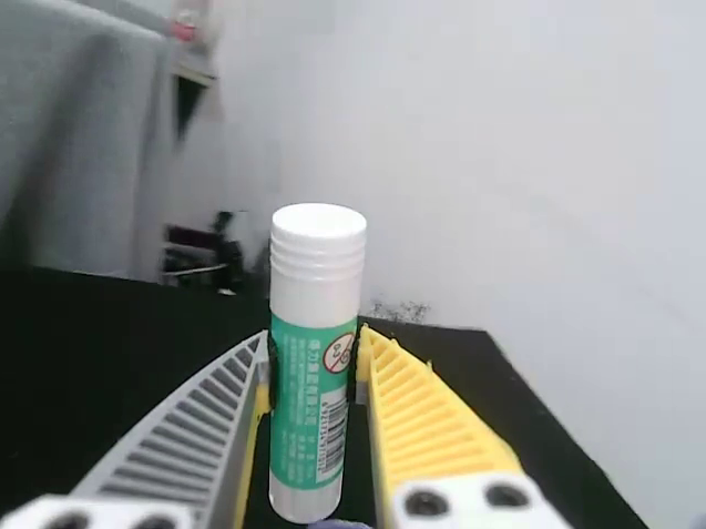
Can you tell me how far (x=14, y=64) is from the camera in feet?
1.666

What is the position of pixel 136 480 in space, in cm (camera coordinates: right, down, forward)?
(-3.5, 3.5, 8.1)

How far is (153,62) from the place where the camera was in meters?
0.611

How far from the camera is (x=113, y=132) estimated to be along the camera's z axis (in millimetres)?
603

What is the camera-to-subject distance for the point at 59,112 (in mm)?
557

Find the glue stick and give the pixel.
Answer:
(318, 364)

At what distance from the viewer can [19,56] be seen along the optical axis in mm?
507

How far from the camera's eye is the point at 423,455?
90mm

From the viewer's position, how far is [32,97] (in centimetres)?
53.1

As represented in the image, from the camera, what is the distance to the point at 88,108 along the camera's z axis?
1.878 ft
